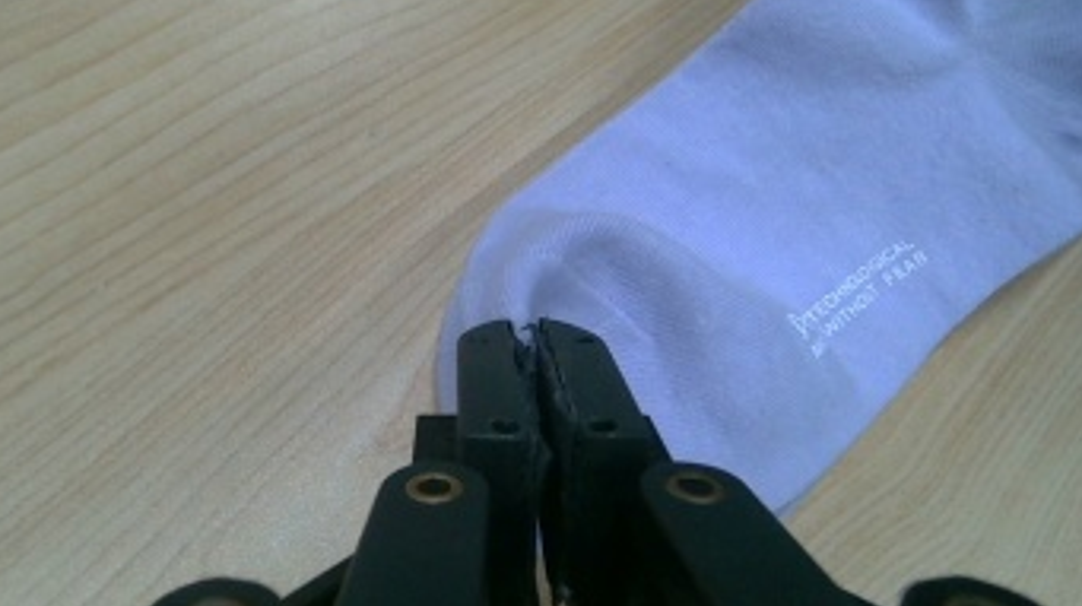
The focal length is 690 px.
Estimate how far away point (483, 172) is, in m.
0.16
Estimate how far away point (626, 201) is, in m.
0.16
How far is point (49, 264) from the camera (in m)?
0.15
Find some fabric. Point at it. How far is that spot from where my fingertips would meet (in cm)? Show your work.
Where the fingertips would meet: at (512, 385), depth ≈ 11.4 cm
Fabric: at (782, 220), depth ≈ 16.5 cm
Ahead = object depth - fingertip depth = 16.5 - 11.4 = 5.1 cm
Right of the fingertips ≈ 6.9 cm
Down from the fingertips ≈ -3.6 cm
Distance = sqrt(ahead^2 + right^2 + down^2) = sqrt(5.1^2 + 6.9^2 + (-3.6)^2) = 9.3 cm
